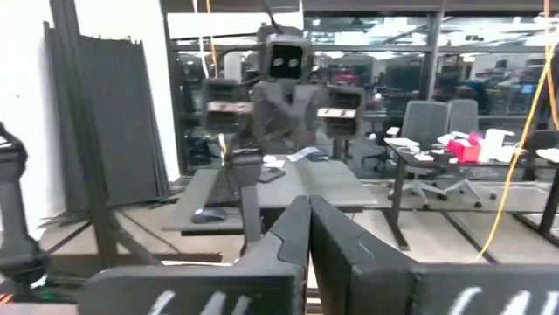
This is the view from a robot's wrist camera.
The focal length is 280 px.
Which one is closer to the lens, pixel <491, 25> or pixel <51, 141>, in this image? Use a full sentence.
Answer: In the comparison between pixel <491, 25> and pixel <51, 141>, the closer to the camera is pixel <51, 141>.
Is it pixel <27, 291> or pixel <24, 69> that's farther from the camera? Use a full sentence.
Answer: Checking pixel <27, 291> against pixel <24, 69>, the farther from the camera turns out to be pixel <24, 69>.
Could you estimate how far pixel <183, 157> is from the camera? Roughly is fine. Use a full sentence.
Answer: From the viewpoint of this photo, pixel <183, 157> is 13 ft away.
